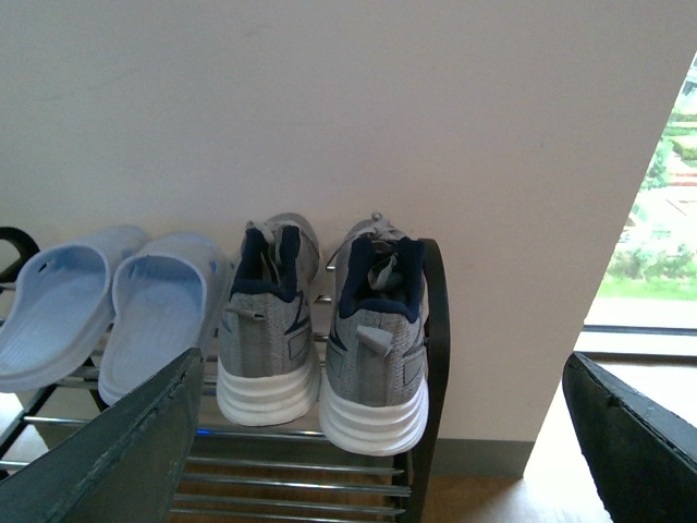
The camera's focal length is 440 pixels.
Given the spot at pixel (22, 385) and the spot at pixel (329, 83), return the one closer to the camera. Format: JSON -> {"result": "spot at pixel (22, 385)"}
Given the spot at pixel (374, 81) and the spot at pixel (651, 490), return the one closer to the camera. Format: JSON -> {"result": "spot at pixel (651, 490)"}
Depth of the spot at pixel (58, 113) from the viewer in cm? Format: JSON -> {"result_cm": 46.3}
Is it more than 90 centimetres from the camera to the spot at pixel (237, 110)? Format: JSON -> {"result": false}
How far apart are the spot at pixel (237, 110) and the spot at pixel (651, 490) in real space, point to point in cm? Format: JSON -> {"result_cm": 46.5}
